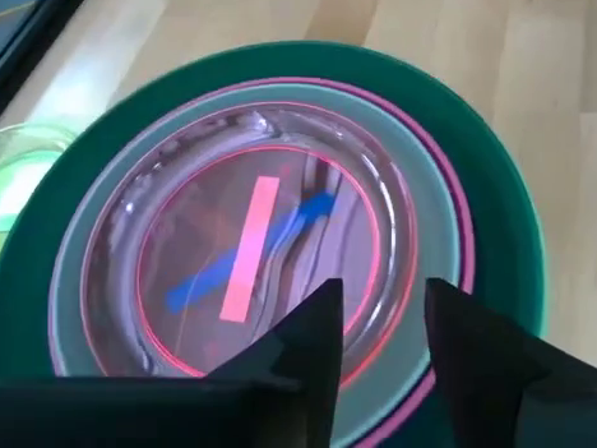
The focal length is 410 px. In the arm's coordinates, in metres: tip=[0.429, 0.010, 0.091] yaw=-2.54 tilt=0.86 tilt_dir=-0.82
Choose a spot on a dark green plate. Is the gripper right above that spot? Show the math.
Dark green plate: pixel (509, 283)
Where the gripper would land: (397, 341)
Error right in the picture ≈ 0.049 m
Error up in the picture ≈ 0.025 m
Picture right, in the arm's axes = (cos(yaw), sin(yaw)) = (cos(-2.54), sin(-2.54)) = (-0.824, -0.566)
Picture up, in the arm's axes = (-sin(yaw), cos(yaw)) = (0.566, -0.824)
Move = error right × picture right + error up × picture up = 0.049 × (-0.824, -0.566) + 0.025 × (0.566, -0.824) = (-0.026, -0.048) m
New position = tip + move = (0.429, 0.010) + (-0.026, -0.048) = (0.403, -0.038) m
Length of the move = √((-0.026)² + (-0.048)²) = 0.055 m
Lined up (within 0.02 m)? 0.055 ≥ 0.02, so no
